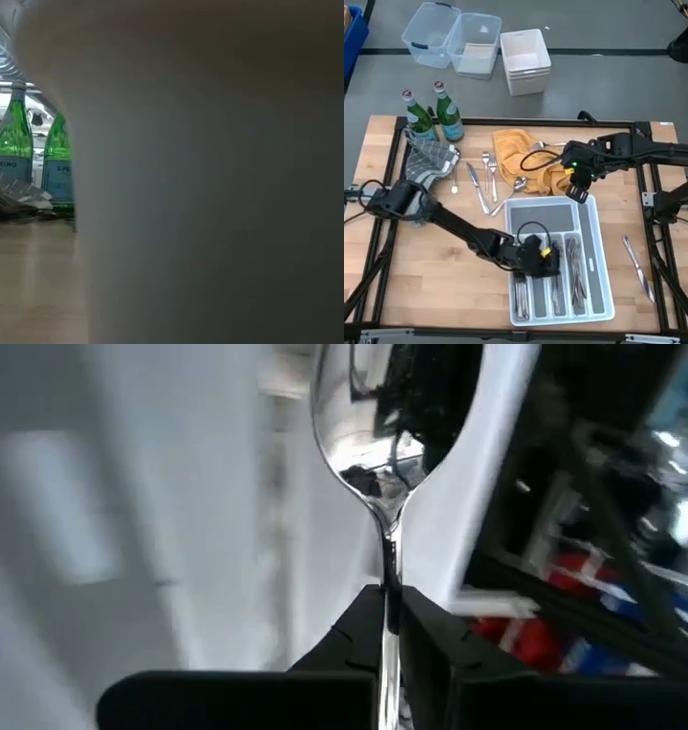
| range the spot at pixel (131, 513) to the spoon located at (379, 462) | 73 mm. |
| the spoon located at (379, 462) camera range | 97 mm. |
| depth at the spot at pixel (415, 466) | 98 mm. |
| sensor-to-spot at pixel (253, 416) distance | 112 mm. |
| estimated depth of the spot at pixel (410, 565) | 289 mm. |
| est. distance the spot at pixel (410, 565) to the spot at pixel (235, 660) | 168 mm. |
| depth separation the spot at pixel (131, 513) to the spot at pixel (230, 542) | 29 mm. |
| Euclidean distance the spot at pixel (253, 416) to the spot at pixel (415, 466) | 55 mm. |
